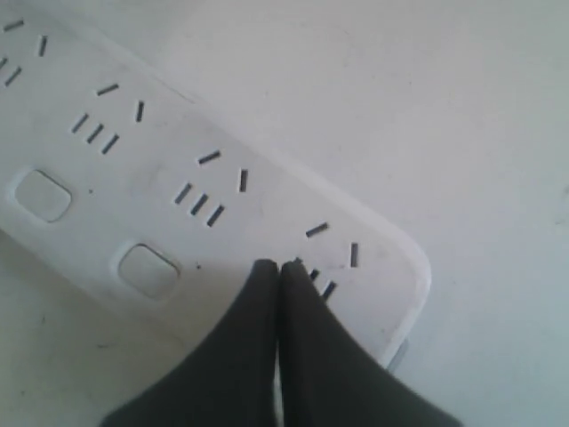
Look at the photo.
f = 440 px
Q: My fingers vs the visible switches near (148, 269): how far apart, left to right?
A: Left: 46mm.
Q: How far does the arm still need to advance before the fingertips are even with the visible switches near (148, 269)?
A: Around 32mm.
